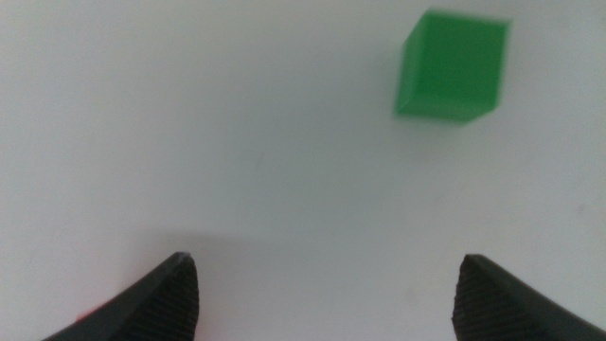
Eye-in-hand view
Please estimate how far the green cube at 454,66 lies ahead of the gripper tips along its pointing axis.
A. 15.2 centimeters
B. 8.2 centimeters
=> A.
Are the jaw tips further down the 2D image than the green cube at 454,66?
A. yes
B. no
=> A.
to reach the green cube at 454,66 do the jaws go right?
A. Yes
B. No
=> A.
